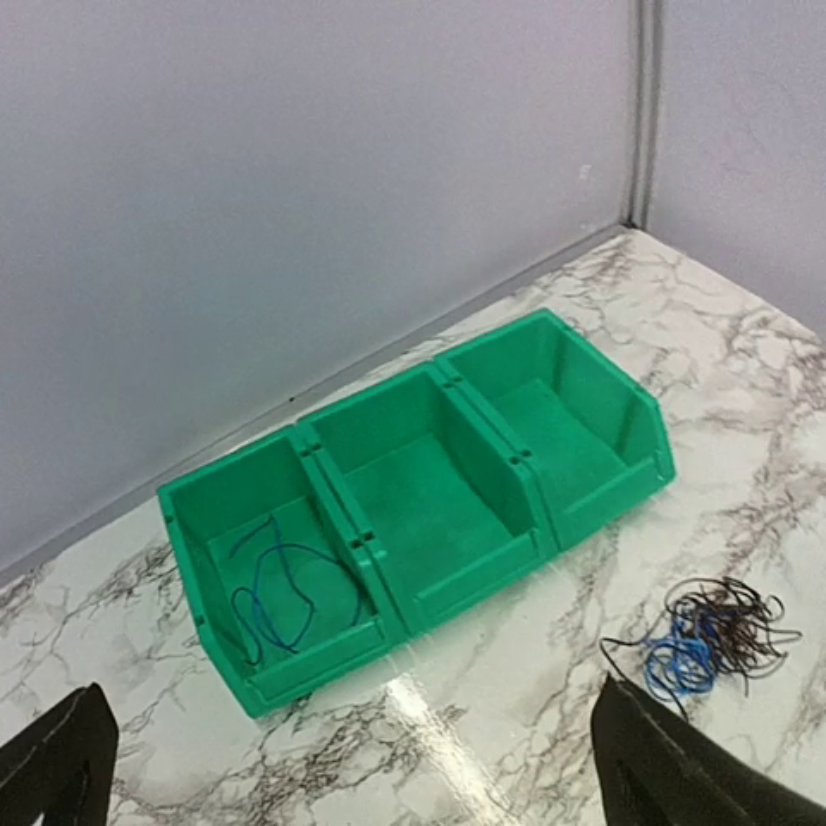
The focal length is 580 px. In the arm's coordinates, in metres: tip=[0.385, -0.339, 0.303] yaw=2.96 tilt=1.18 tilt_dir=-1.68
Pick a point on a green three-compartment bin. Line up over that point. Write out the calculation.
Green three-compartment bin: at (343, 534)
Going straight down, the gripper lands at: (438, 820)
Gap right in the picture ~ -0.044 m
Gap up in the picture ~ 0.177 m
Picture right, in the arm's axes = (cos(yaw), sin(yaw)) = (cos(2.96), sin(2.96)) = (-0.984, 0.181)
Picture up, in the arm's axes = (-sin(yaw), cos(yaw)) = (-0.181, -0.984)
Move = gap right * picture right + gap up * picture up = -0.044 * (-0.984, 0.181) + 0.177 * (-0.181, -0.984) = (0.011, -0.182) m
Goal = tip + move = (0.385, -0.339) + (0.011, -0.182) = (0.396, -0.521) m
Distance to move = sqrt(0.011**2 + (-0.182)**2) = 0.182 m
Lined up before the move (within 0.02 m)? 0.182 >= 0.02, so no
